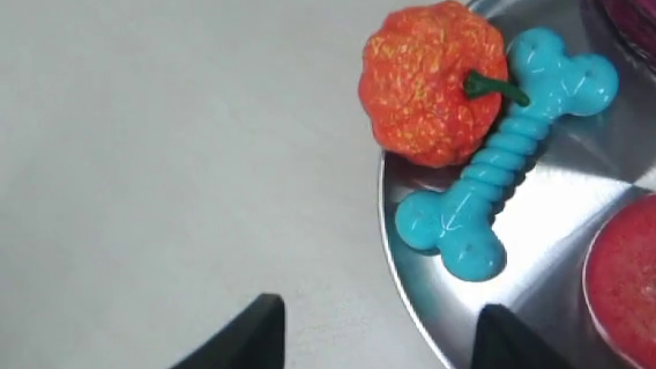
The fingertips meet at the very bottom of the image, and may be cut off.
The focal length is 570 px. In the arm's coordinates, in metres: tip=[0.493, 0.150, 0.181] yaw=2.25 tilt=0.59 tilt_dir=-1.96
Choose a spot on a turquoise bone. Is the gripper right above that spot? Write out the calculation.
Turquoise bone: pixel (502, 157)
Where the gripper would land: (469, 318)
Gap right in the image ≈ 0.019 m
Gap up in the image ≈ 0.076 m
Image right, in the arm's axes = (cos(yaw), sin(yaw)) = (cos(2.25), sin(2.25)) = (-0.628, 0.778)
Image up, in the arm's axes = (-sin(yaw), cos(yaw)) = (-0.778, -0.628)
Move = gap right × image right + gap up × image up = 0.019 × (-0.628, 0.778) + 0.076 × (-0.778, -0.628) = (-0.071, -0.033) m
New position = tip + move = (0.493, 0.150) + (-0.071, -0.033) = (0.422, 0.117) m
Distance to move = √((-0.071)² + (-0.033)²) = 0.078 m
Lined up (within 0.02 m)? 0.078 ≥ 0.02, so no
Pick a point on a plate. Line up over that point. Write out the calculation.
Plate: pixel (578, 191)
Where the gripper would land: (469, 318)
Gap right in the image ≈ 0.054 m
Gap up in the image ≈ 0.063 m
Image right, in the arm's axes = (cos(yaw), sin(yaw)) = (cos(2.25), sin(2.25)) = (-0.628, 0.778)
Image up, in the arm's axes = (-sin(yaw), cos(yaw)) = (-0.778, -0.628)
Move = gap right × image right + gap up × image up = 0.054 × (-0.628, 0.778) + 0.063 × (-0.778, -0.628) = (-0.083, 0.002) m
New position = tip + move = (0.493, 0.150) + (-0.083, 0.002) = (0.410, 0.152) m
Distance to move = √((-0.083)² + 0.002²) = 0.083 m
Lined up before moving (within 0.02 m)? 0.083 ≥ 0.02, so no
